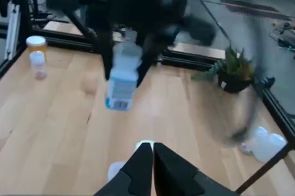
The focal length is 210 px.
Compute the lateral displacement of the blue label at (120, 83) from the center of the fingertips.
left 23 millimetres
What is the depth value of the blue label at (120, 83)?
273 millimetres
